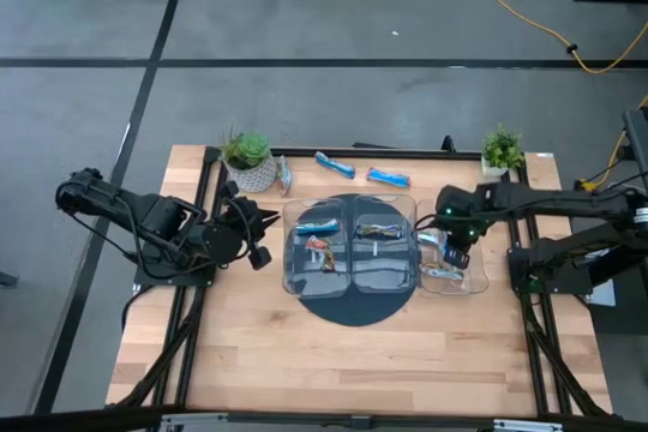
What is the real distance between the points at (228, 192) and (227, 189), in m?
0.008
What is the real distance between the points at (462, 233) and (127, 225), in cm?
73.7
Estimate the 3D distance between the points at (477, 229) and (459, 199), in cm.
9.6
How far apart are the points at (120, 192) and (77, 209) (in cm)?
13.2
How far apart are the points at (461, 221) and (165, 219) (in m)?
0.599
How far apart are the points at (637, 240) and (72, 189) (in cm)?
101.4
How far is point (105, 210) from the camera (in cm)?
78.1
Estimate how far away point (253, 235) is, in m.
0.746
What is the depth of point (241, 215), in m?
0.694
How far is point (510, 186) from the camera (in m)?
0.750
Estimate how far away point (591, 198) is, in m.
0.689
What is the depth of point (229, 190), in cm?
74.6
